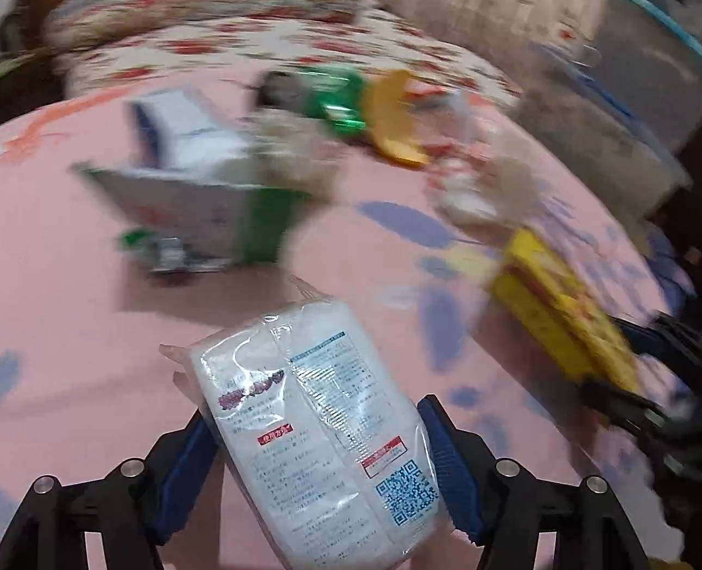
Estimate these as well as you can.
(1) At what distance from the camera does the surface at x=443, y=83 appear? Roughly is fine.
Solution: The z-distance from the camera to the surface at x=443, y=83 is 78 cm.
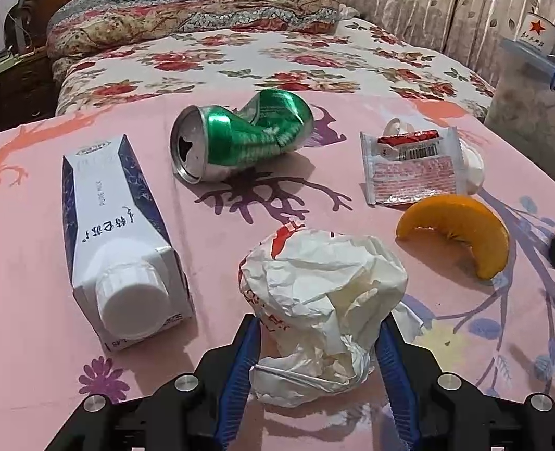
(2) At what distance from the camera does the surface at x=363, y=101 appear? Roughly is fine.
Solution: The z-distance from the camera to the surface at x=363, y=101 is 46 cm.
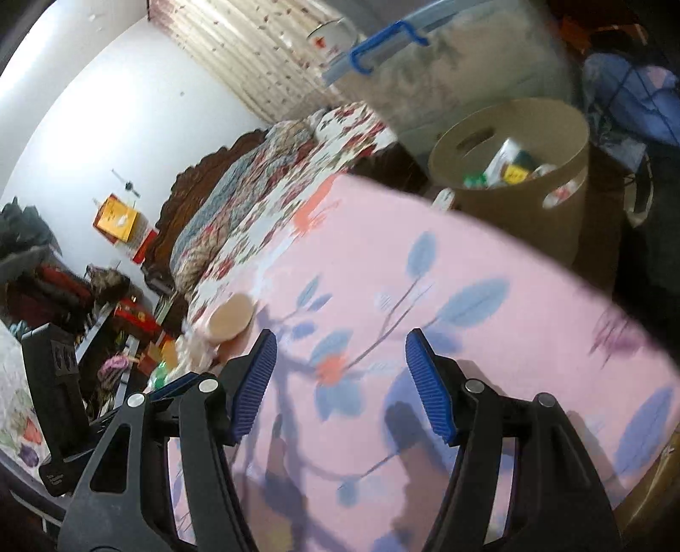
(3) At what distance from the camera does the surface at x=414, y=227 appear? Roughly is fine.
Solution: The z-distance from the camera to the surface at x=414, y=227 is 22 cm.
